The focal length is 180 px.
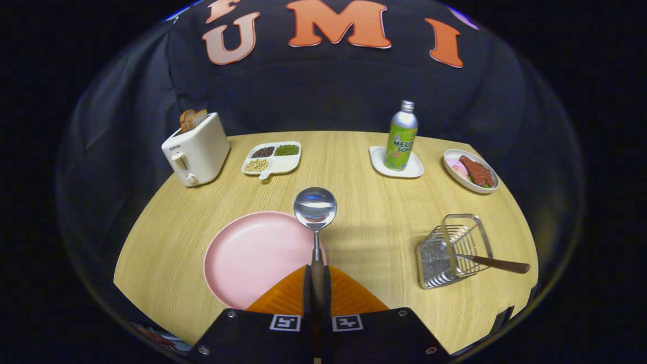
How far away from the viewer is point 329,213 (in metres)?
0.162

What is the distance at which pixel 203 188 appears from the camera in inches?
16.82

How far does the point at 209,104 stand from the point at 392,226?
0.953 metres

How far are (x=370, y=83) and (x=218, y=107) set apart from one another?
0.692m

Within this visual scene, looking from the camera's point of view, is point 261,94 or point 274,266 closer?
point 274,266

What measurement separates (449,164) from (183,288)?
2.390ft

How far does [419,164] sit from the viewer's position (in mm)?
455

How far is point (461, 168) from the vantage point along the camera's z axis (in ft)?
1.371

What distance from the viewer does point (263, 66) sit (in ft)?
1.770

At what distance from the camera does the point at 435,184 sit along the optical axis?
15.77 inches

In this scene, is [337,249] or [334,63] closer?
[337,249]

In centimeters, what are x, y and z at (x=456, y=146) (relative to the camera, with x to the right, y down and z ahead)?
(51.3, -16.9, 55.6)

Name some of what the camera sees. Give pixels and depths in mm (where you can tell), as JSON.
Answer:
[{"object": "round wooden table", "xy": [370, 209], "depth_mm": 357}, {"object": "brown wooden handle", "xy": [500, 263]}, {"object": "pink plate", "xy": [247, 256], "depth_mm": 270}, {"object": "white toaster", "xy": [194, 149], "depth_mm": 359}, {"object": "green soda bottle", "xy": [401, 137], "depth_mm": 374}, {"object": "metal spoon", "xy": [314, 208], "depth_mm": 165}]

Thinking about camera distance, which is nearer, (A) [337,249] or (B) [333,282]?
(B) [333,282]

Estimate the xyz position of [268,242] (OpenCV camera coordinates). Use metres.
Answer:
(-0.098, 0.121, 0.294)

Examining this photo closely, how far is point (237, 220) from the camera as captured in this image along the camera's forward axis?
11.89 inches

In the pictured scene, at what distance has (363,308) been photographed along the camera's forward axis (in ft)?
0.242

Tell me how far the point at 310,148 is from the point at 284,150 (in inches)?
3.33
